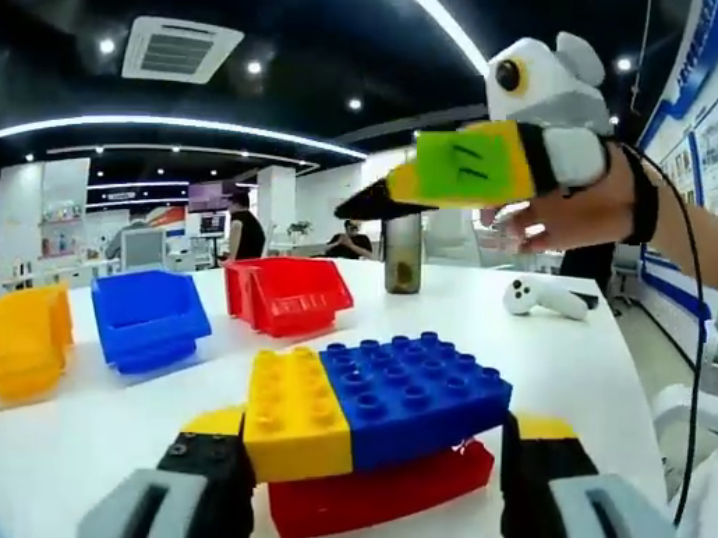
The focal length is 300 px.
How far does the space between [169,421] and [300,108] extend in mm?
4310

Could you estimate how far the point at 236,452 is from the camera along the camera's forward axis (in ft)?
0.229

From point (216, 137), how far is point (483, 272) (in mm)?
4822

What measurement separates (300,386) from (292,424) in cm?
2.3

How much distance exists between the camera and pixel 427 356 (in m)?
0.125

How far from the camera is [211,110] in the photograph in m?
3.205

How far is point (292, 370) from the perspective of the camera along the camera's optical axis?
0.117 meters

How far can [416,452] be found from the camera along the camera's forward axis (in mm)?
87

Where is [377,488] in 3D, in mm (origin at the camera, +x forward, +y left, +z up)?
(94, -6, -87)

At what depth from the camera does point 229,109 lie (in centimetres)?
330.2

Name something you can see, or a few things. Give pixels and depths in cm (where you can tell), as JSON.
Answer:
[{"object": "dark cylinder", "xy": [406, 254], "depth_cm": 54.8}, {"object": "blue block", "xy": [413, 393], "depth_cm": 9.9}, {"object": "red block", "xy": [378, 502], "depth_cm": 8.9}, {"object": "white controller", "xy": [552, 298], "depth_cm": 35.3}, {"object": "yellow block", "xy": [294, 414], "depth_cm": 8.7}, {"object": "white table", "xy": [71, 435]}]

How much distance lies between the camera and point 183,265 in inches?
103.14

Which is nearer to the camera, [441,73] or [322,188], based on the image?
[441,73]

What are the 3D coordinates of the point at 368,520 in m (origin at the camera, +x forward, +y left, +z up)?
(0.087, -0.003, -0.101)

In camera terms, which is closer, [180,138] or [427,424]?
[427,424]

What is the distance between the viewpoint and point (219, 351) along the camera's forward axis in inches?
10.79

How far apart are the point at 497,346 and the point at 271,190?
5.835m

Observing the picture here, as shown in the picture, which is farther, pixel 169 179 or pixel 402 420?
pixel 169 179
